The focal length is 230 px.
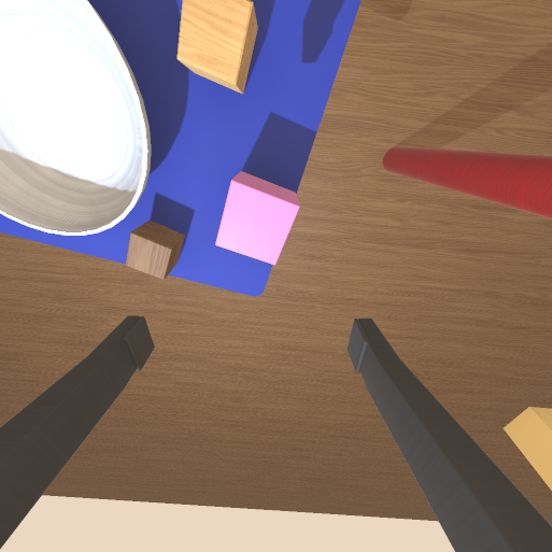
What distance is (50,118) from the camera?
0.190 meters

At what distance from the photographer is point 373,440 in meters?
2.076

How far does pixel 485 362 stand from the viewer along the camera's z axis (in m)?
1.537

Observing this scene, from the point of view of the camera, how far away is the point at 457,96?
2.806 ft

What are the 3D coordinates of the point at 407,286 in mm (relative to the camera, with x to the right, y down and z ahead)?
(697, 65, 1249)

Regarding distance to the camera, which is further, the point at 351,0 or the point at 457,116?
the point at 457,116

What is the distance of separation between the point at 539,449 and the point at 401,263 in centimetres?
191.2

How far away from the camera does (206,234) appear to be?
24.2 cm

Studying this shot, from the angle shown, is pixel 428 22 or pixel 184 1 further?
pixel 428 22

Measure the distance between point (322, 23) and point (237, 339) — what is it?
1.443m

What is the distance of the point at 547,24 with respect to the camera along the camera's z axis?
2.524 ft

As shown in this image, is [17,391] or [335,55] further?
[17,391]

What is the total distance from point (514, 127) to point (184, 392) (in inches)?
91.17

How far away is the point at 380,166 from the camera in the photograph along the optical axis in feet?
3.165

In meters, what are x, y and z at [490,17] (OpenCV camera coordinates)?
(0.658, -0.791, 0.762)

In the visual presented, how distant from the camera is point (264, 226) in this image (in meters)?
0.183

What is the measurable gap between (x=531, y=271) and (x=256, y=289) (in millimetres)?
1602
